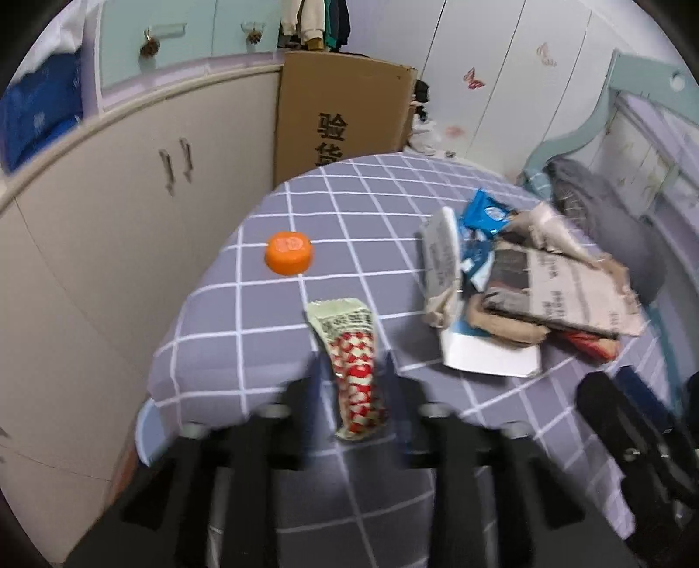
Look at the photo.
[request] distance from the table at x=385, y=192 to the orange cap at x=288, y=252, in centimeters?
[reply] 13.6 cm.
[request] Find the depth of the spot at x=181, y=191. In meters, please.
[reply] 0.558 m.
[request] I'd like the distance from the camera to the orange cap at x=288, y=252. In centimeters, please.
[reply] 16.0 cm.
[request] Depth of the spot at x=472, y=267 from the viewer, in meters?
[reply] 0.159 m.
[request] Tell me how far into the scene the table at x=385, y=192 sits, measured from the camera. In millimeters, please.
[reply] 249 mm.
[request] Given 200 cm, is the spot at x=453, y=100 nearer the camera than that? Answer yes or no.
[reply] Yes.
